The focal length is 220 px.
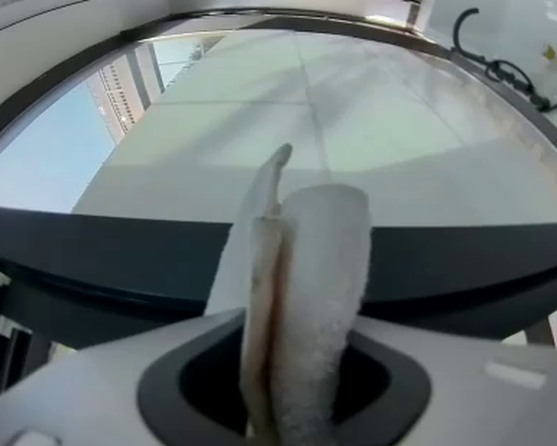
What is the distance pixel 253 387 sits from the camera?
0.283 feet

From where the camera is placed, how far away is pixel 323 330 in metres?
0.08

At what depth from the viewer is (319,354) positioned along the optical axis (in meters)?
0.08

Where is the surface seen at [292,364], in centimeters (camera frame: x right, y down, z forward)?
(0.6, 5.9, 8.5)

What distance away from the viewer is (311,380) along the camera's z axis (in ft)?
0.27

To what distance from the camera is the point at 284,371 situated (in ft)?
0.28

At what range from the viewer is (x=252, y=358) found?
8.7 centimetres

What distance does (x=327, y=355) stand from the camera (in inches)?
3.25

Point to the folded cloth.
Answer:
(316,270)

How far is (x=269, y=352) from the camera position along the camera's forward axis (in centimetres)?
9.0
